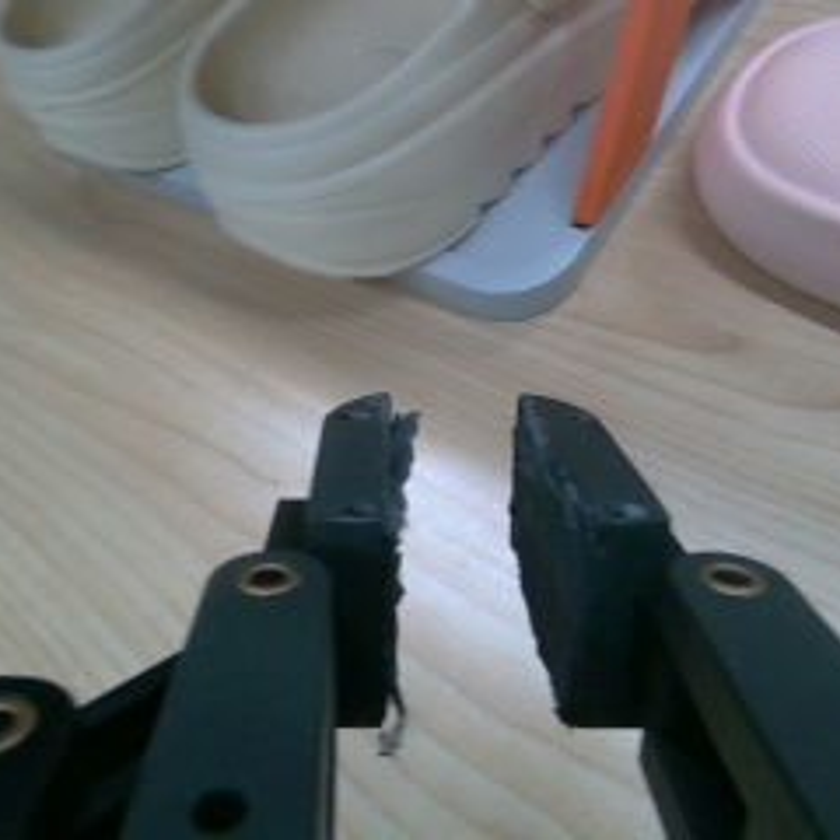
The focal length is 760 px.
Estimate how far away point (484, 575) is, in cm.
18.5
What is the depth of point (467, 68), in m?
0.191
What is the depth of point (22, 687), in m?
0.061
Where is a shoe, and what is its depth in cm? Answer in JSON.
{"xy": [372, 110], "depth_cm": 18.4}
